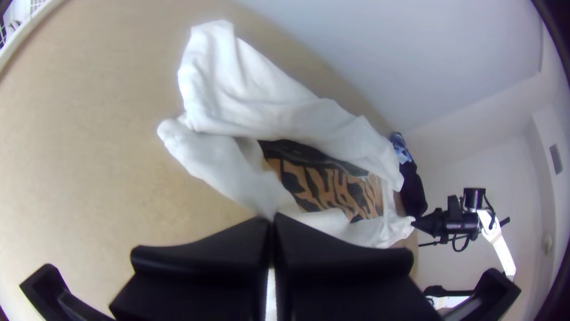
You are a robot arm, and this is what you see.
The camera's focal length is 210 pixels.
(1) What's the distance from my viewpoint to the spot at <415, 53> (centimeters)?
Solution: Estimated at 54.7cm.
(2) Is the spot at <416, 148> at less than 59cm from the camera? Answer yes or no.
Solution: No.
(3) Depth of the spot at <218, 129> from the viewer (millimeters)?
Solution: Somewhere near 195mm.
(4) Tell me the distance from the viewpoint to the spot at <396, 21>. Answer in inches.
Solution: Roughly 17.6in.
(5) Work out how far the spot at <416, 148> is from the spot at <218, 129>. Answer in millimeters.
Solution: I'd say 1317mm.
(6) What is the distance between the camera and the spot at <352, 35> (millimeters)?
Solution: The camera is 547mm from the spot at <352, 35>.
